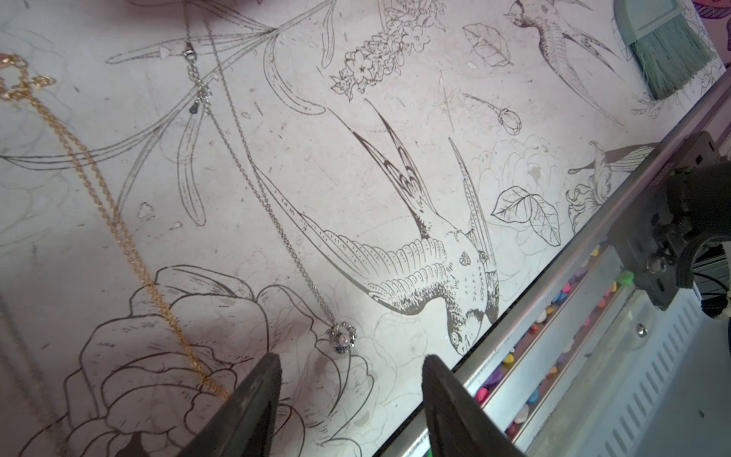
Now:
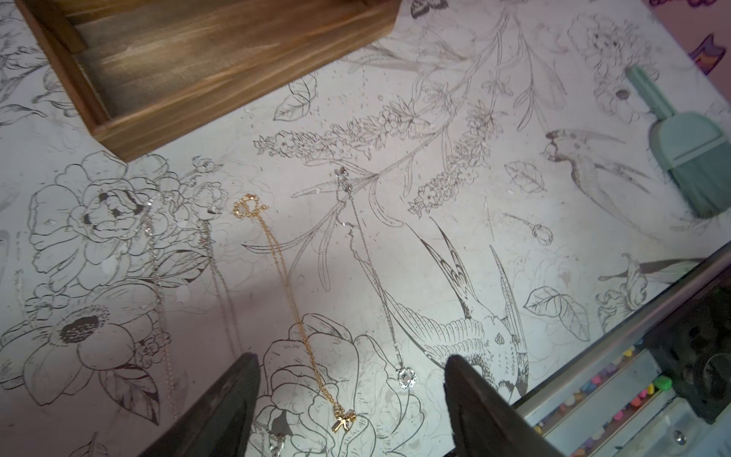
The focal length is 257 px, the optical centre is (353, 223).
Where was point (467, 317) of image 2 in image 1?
[424, 236]
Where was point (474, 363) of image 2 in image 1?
[436, 296]
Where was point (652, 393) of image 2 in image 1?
[615, 290]
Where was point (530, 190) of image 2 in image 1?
[495, 63]
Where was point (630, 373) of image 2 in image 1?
[598, 272]
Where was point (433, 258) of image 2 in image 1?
[373, 160]
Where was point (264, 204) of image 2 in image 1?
[42, 74]
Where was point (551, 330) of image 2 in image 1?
[521, 239]
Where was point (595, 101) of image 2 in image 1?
out of view
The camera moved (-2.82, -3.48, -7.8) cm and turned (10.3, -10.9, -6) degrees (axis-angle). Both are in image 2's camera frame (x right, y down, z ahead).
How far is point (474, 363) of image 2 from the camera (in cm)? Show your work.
Match in image 1: (436, 296)
Lens distortion: small, but non-square pixels can throw off triangulation
Depth: about 21.2 cm
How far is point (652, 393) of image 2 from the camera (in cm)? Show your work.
Match in image 1: (615, 290)
Lens distortion: small, but non-square pixels can throw off triangulation
Depth: about 22.8 cm
